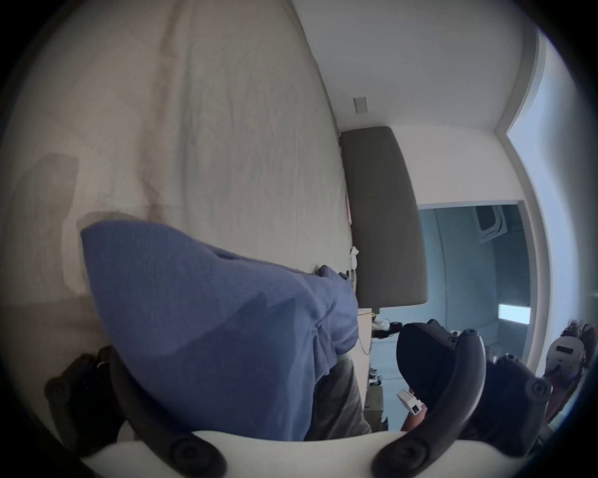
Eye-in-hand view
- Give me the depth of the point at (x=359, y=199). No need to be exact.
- 1268 mm.
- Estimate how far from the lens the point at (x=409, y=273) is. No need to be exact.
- 989 mm.
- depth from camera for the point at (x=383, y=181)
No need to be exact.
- 1200 mm.
